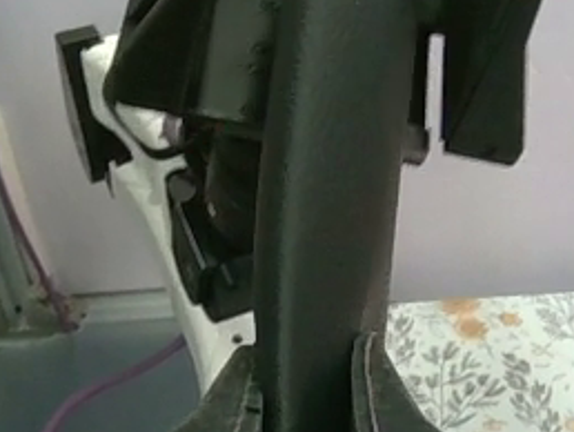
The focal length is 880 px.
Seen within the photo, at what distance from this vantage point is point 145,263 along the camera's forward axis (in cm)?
85.8

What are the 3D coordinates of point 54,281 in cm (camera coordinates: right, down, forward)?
(-22.8, 6.5, 86.6)

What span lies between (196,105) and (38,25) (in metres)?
0.532

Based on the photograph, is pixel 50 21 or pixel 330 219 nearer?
pixel 330 219

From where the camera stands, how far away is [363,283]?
0.137 meters

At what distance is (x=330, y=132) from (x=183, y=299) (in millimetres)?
423

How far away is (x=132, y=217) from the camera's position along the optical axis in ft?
2.720

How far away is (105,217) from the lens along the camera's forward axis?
829 millimetres

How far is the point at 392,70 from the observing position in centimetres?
14.3

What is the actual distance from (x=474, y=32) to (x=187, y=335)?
14.93 inches

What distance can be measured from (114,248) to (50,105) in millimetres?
155

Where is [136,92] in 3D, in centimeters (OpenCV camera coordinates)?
(-4.0, -3.3, 23.5)

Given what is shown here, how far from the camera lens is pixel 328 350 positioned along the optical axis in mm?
130

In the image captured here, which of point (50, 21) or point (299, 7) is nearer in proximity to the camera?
point (299, 7)

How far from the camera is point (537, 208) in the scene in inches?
31.99

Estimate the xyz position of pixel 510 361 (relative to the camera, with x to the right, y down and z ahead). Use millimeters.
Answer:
(192, 125, 740)

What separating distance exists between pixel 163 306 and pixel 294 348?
2.429 feet

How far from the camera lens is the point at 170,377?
2.525 feet

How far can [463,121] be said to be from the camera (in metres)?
0.232

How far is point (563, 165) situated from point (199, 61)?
24.64 inches
